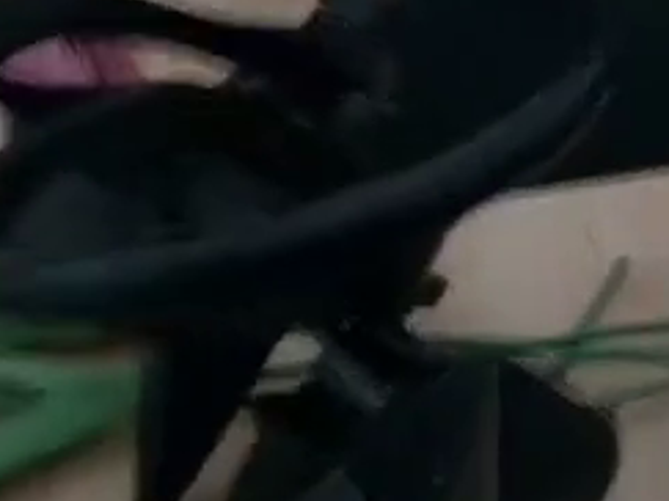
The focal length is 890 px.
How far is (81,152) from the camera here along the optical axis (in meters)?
0.178

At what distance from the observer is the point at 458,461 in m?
0.076

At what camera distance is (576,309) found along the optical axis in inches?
12.67

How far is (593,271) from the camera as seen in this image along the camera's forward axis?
335mm

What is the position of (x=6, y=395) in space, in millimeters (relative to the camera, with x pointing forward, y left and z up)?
(331, 108, -49)

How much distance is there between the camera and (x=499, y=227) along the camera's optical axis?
0.363 metres

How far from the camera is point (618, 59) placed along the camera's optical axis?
137mm

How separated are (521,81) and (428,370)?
8.5 centimetres

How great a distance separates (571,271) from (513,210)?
4.4cm

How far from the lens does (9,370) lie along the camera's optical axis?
32.9 centimetres

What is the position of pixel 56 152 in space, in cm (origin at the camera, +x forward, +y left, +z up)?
(17.7, 4.9, 1.8)

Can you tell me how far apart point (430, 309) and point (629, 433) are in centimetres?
8.9

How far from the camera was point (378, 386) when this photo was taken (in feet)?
0.654

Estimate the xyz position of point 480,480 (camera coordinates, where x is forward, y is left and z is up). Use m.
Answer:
(0.082, -0.014, -0.021)

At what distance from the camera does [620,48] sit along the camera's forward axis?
0.136 meters
